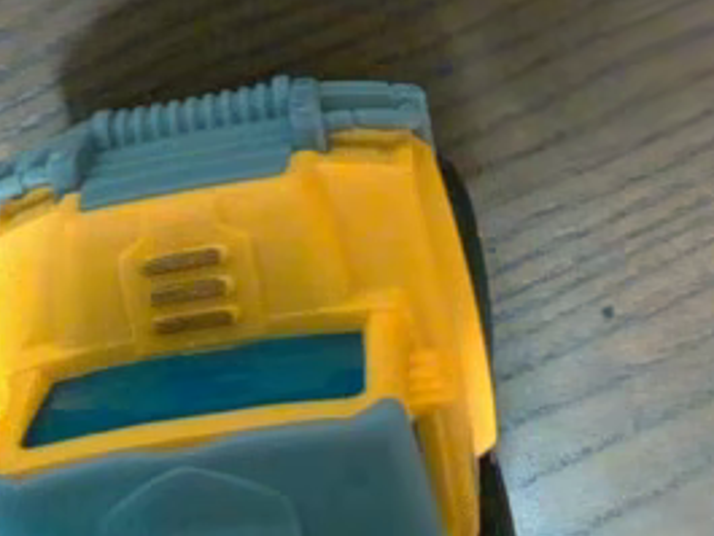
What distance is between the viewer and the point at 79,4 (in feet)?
0.391

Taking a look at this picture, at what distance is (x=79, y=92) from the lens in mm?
123

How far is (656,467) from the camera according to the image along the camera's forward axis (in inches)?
5.84

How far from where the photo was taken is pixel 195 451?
7.1 cm

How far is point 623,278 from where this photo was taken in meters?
0.137

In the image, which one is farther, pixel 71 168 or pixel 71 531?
pixel 71 168

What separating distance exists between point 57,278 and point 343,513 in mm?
38

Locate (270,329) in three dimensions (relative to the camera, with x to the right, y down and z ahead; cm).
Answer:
(-0.9, 0.6, 8.6)

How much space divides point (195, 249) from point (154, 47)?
47 millimetres

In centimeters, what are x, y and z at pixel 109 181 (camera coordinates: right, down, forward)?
(-2.7, -0.9, 9.3)

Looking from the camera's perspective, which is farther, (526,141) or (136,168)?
(526,141)

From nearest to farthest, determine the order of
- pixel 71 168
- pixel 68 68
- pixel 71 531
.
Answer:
pixel 71 531 → pixel 71 168 → pixel 68 68

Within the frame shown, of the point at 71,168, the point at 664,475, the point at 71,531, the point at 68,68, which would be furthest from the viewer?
the point at 664,475

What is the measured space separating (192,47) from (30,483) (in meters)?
0.071

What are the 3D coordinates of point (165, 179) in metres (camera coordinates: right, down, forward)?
(-0.020, -0.009, 0.091)

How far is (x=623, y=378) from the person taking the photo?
0.469ft

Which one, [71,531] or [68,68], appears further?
[68,68]

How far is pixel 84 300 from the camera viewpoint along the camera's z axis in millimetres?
86

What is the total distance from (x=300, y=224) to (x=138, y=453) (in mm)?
29

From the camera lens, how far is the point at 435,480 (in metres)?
0.079

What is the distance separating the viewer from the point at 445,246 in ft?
0.320

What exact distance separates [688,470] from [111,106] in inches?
4.29

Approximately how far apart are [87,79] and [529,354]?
0.079m
